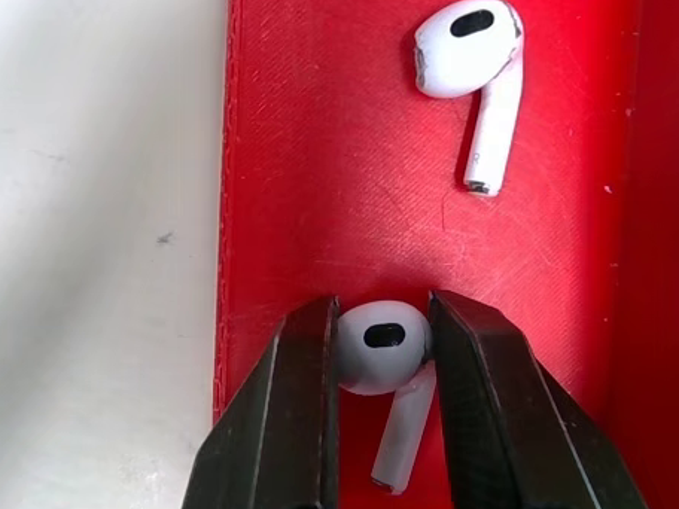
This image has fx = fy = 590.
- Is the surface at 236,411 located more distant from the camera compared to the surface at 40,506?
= no
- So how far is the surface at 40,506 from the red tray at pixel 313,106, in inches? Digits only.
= 3.6
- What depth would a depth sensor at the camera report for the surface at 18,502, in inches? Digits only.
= 4.4
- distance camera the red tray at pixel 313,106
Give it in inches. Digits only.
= 4.0
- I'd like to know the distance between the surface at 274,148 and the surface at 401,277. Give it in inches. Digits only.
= 1.3
